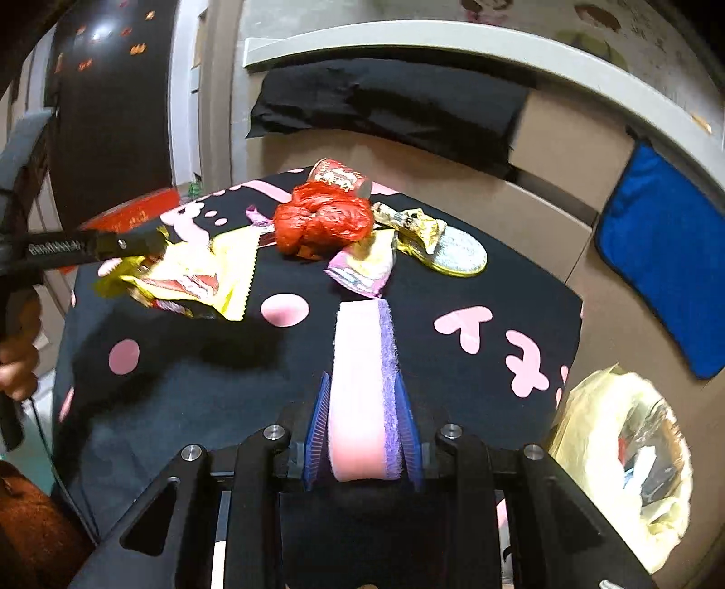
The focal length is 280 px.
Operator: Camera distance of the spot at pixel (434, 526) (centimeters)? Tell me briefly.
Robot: From where the picture was taken, the spot at pixel (434, 526) is about 12.6 centimeters away.
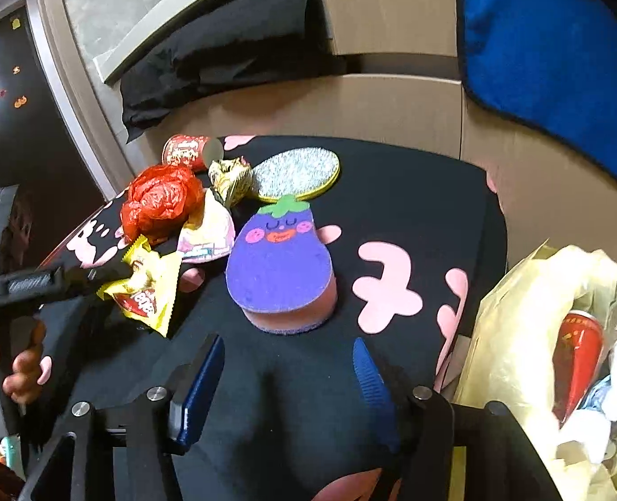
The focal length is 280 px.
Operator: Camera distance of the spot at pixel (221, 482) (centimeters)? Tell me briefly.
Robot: From where the picture was taken, the spot at pixel (221, 482) is about 10.5 centimeters away.
